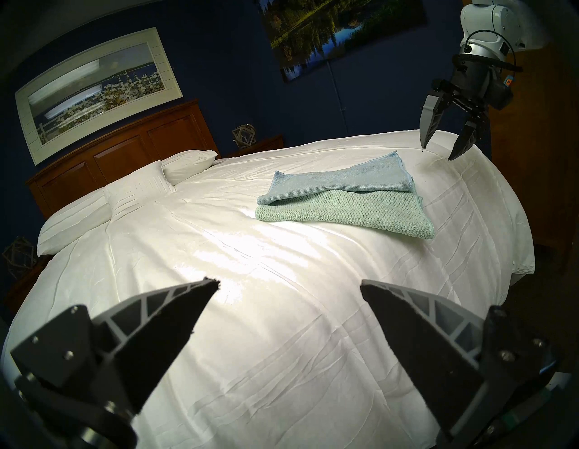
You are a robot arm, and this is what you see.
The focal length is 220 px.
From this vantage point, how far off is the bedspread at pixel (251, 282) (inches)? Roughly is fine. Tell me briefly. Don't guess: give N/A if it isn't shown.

About 10 inches from the camera.

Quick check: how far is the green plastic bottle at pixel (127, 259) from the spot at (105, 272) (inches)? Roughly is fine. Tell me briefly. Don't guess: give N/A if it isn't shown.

N/A

